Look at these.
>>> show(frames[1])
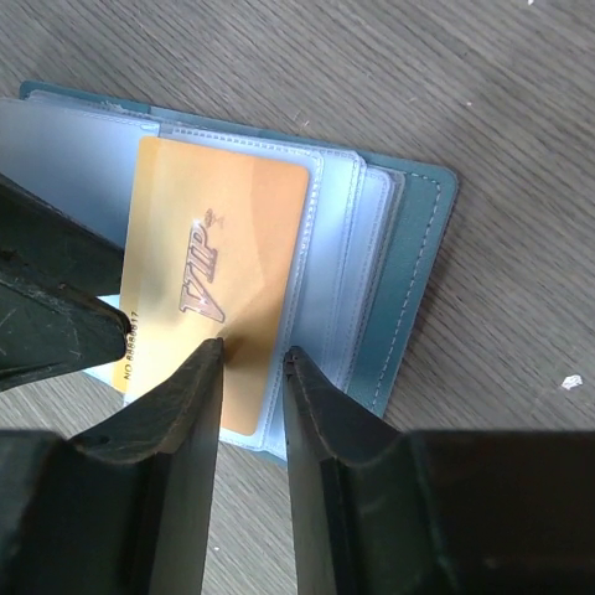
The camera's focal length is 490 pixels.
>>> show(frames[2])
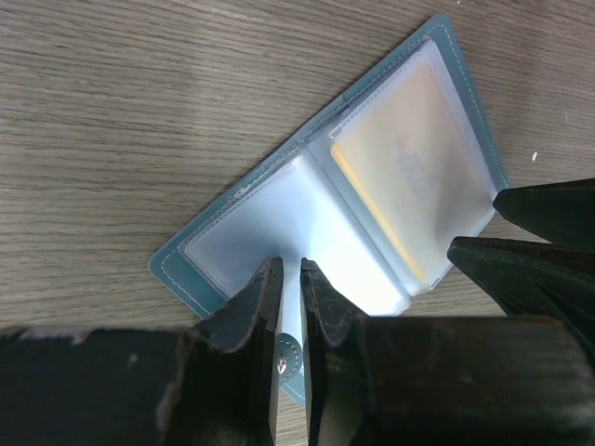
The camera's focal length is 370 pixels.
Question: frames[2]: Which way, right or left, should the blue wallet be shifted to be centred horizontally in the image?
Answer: Left

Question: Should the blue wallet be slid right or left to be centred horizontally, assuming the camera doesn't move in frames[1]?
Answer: Left

